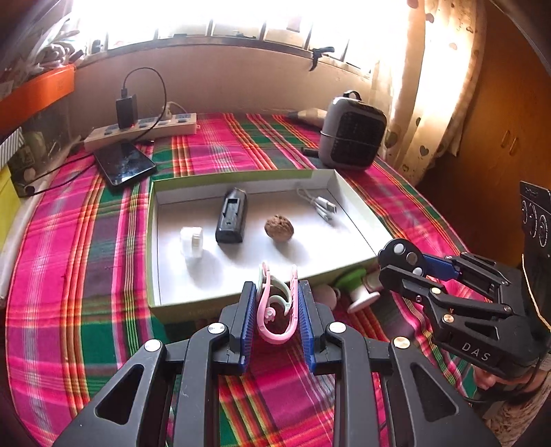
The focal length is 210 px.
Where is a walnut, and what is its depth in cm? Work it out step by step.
Location: (278, 227)
Edge pixels: (269, 218), (289, 239)
Apparent size = √((289 - 269)² + (239 - 218)²) = 29 px
Actual size ≈ 2.9 cm
Distance from the camera = focal length × actual size / apparent size = 210 × 2.9 / 29 = 21.0 cm
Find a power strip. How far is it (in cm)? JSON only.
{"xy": [184, 123], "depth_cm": 34.9}
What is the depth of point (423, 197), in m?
0.393
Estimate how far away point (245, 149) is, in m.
0.354
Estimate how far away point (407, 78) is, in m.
0.348
